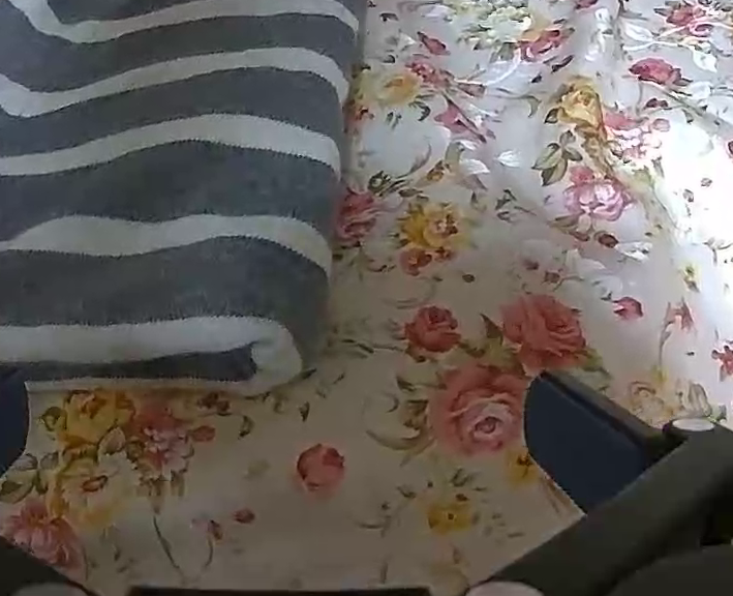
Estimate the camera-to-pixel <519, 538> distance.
19.4 cm
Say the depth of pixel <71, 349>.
20.1 cm
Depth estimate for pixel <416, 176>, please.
26.3 cm
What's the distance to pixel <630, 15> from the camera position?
33.3 cm
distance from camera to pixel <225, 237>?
21.1 cm
